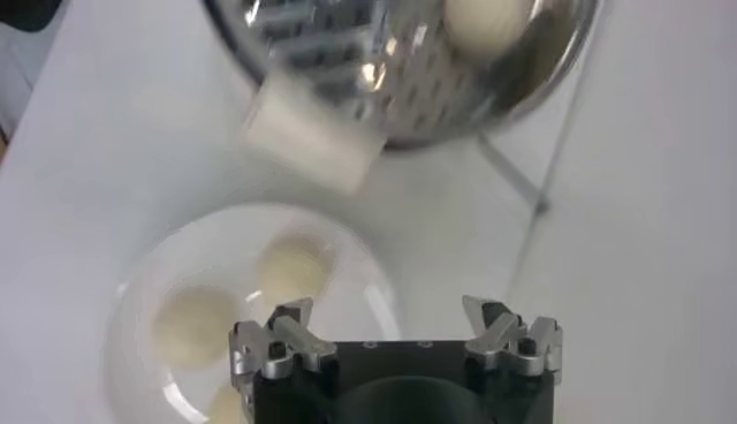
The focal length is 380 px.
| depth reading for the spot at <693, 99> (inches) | 25.0 |
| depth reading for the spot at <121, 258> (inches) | 14.8 |
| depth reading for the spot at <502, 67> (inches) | 12.7 |
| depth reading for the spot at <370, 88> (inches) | 11.8 |
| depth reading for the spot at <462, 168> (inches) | 19.6 |
